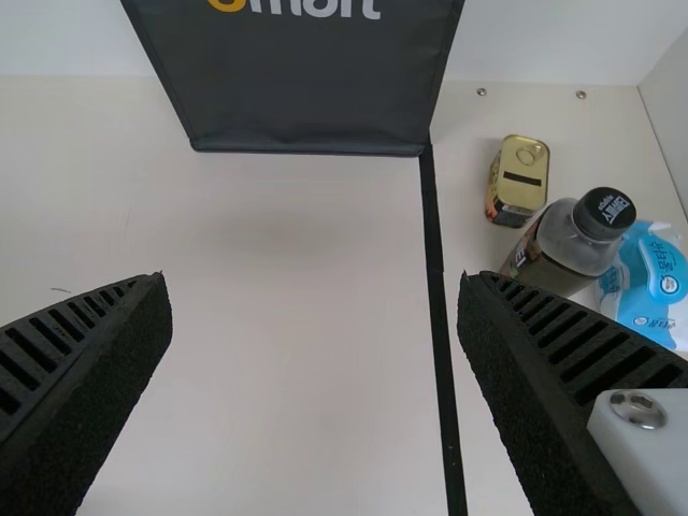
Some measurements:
> Between the blue-and-white pack at (649,286) and the black-capped bottle at (559,253), which is at greater depth? Answer in a sentence.
My answer is the blue-and-white pack.
> Along the camera's optical axis, how much farther is point (237,110) than point (342,456)? Tell me briefly.
Looks like 81 mm.
> Estimate the camera's range to the tin at (518,180). Answer in a sentence.
It's 469 mm away.
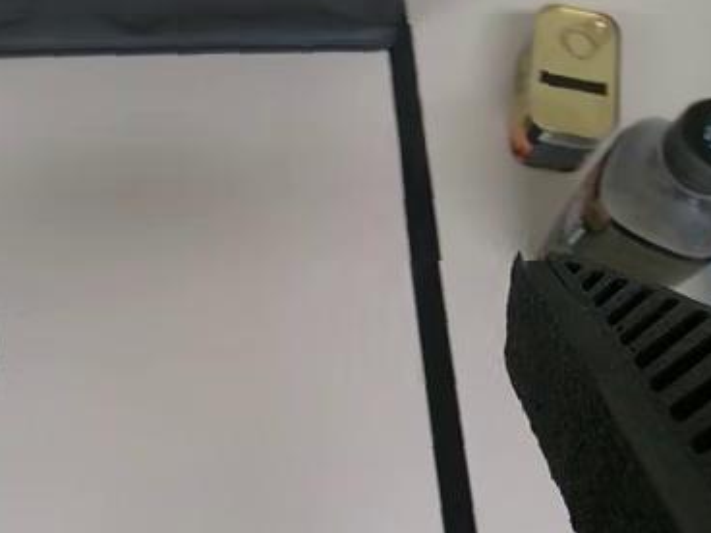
> Between point (223,147) and point (588,416), which is at greater depth? Answer in a sentence.
My answer is point (223,147).
> Estimate the camera's range to point (43,199). Answer in a sentence.
It's 464 mm away.
